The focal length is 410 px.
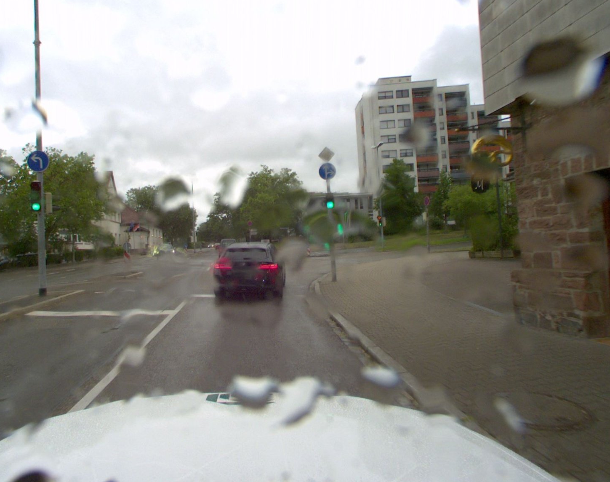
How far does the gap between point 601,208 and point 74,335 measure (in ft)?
25.1

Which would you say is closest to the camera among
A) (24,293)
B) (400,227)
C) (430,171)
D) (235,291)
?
(235,291)

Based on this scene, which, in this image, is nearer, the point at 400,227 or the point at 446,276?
the point at 446,276

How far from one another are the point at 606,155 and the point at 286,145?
406 inches

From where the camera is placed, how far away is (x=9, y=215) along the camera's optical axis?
30891 millimetres

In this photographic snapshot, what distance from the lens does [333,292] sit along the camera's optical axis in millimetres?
11526

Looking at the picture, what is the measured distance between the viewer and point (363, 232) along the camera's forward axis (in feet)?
199

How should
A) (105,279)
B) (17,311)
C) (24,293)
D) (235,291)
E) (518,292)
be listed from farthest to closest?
(105,279)
(24,293)
(235,291)
(17,311)
(518,292)

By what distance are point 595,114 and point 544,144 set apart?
2.65 feet

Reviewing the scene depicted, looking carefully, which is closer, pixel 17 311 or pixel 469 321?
pixel 469 321

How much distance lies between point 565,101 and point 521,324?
121 inches

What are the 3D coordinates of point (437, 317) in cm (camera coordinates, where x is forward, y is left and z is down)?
(743, -214, 127)

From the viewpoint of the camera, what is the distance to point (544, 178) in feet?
20.9

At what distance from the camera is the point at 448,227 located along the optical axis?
6957 centimetres

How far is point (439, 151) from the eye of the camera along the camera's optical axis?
76.5 metres

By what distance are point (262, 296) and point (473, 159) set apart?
5591 millimetres

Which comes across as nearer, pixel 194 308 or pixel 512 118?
pixel 512 118

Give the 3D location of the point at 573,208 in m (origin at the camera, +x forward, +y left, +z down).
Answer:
(5.95, -3.35, -0.42)

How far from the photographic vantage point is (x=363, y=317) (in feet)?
25.7

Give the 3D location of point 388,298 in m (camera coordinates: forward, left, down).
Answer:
(9.76, -1.78, 1.28)

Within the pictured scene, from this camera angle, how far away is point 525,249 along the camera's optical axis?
6.81 meters

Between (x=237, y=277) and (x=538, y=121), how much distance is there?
21.8ft

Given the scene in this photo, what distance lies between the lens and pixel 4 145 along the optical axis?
9.66 m
